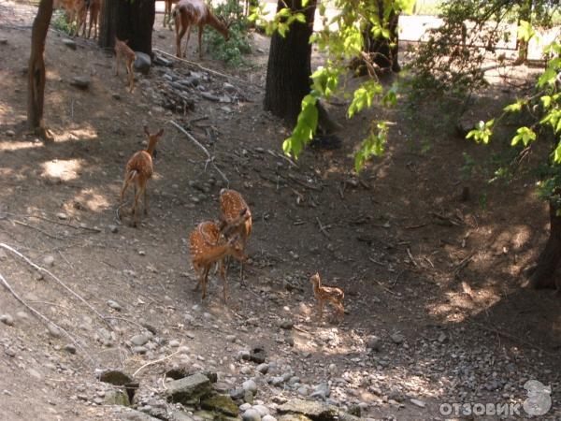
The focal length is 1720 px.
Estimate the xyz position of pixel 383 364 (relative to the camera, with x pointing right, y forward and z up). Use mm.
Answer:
(1146, 19047, -1706)

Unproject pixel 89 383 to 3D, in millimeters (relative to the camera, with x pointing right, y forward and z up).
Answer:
(-1530, 13742, -1381)

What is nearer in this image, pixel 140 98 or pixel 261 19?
pixel 261 19

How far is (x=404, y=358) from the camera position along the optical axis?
19.7 meters

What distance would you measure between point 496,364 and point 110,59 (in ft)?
34.3

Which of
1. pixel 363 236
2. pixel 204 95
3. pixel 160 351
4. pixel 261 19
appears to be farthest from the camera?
pixel 204 95

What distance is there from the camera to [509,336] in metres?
21.1

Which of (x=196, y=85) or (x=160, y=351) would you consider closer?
(x=160, y=351)

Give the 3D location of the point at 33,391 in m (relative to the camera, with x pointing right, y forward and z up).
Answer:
(-1.82, 12.66, -1.33)

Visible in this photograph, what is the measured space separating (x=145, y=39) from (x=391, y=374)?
11.9 meters

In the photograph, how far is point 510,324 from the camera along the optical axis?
71.2 feet

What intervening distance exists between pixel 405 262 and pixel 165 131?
442cm

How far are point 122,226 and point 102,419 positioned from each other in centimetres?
819

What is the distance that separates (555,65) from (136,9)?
1835 centimetres

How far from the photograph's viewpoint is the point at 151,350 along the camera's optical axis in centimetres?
1587

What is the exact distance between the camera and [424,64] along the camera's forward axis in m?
22.7

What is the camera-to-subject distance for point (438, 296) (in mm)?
22891

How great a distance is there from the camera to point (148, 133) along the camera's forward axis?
22.6 m

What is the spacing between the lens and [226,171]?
83.3 ft

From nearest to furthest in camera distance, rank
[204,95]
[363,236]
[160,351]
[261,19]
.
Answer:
1. [261,19]
2. [160,351]
3. [363,236]
4. [204,95]

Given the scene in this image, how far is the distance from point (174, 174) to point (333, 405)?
8.84 meters

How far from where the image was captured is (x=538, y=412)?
1847cm

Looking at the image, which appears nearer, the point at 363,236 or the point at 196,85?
the point at 363,236
